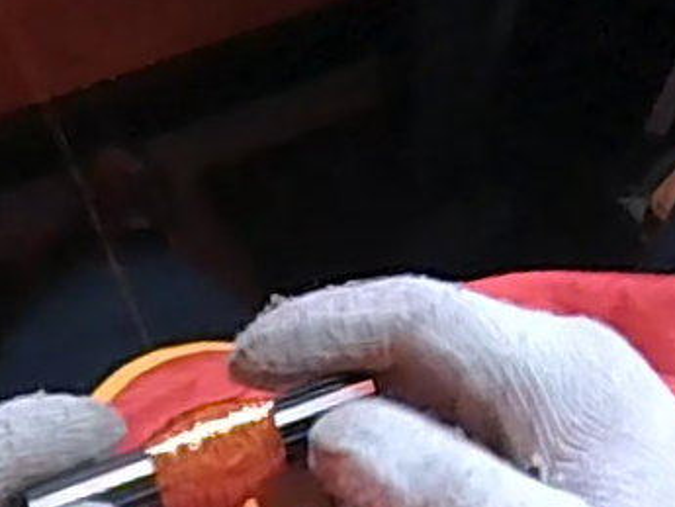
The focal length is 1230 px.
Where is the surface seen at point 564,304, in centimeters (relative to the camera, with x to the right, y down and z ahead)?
(10.9, 2.4, 59.0)

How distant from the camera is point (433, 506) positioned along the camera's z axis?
274 millimetres

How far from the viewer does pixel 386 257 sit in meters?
1.284

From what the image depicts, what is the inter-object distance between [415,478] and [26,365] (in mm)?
543

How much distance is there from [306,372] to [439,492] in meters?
0.049

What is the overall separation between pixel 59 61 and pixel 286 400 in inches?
42.22

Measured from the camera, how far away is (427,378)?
299 millimetres

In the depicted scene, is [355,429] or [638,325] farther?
[638,325]

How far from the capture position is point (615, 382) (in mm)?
293

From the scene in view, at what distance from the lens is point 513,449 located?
0.293 m

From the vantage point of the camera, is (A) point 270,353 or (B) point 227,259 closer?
(A) point 270,353

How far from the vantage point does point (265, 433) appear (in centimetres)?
29.3

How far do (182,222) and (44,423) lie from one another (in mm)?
1105

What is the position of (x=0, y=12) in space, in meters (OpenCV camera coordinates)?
(-0.353, -0.252, 1.283)

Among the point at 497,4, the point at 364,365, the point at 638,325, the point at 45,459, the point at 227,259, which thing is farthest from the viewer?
the point at 227,259

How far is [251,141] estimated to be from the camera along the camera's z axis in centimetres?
131.7

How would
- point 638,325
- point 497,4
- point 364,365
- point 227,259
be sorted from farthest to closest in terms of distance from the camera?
point 227,259 → point 497,4 → point 638,325 → point 364,365

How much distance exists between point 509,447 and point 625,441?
2.7 cm

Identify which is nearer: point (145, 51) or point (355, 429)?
point (355, 429)

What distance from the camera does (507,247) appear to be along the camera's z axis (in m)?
1.340

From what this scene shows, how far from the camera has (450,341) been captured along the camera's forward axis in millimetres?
296

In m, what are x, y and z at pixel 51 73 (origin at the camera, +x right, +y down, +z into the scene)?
(-0.308, -0.194, 1.322)
